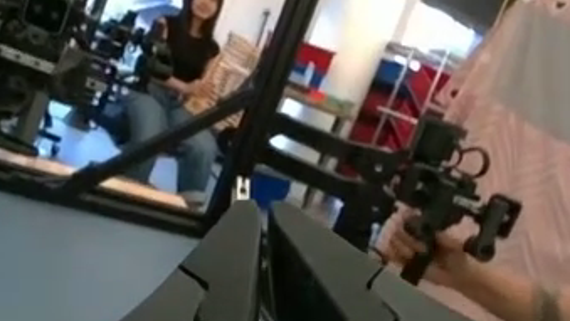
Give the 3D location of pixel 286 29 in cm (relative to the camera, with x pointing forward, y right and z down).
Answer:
(72.7, 0.1, -17.6)

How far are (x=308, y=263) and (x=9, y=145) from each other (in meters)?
0.81

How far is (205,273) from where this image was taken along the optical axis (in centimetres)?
7.3

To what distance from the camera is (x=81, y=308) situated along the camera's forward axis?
1.767 feet

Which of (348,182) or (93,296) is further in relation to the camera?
(348,182)

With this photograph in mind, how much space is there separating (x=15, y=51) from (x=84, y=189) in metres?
0.27

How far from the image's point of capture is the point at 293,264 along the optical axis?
8.5 cm

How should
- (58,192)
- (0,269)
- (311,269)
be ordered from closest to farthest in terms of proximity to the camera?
(311,269), (0,269), (58,192)

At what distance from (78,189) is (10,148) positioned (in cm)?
12.1

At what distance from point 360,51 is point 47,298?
3.78 m

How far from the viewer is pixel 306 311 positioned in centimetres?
7.9

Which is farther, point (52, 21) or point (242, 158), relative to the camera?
point (242, 158)

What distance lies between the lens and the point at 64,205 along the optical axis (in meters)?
0.78

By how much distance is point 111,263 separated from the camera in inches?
26.47

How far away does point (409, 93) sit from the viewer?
12.833 ft

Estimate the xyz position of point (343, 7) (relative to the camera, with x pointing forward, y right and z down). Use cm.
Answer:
(403.4, 42.3, -112.5)

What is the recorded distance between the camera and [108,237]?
2.448ft

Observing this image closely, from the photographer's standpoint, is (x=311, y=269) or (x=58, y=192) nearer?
(x=311, y=269)

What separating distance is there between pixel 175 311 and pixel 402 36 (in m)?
4.33

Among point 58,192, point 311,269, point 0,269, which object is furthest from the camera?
point 58,192

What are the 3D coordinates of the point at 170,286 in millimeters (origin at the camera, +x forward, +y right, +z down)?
(69, -15, 16)

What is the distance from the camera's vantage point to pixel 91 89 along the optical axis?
1.927 ft

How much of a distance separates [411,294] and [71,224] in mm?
738
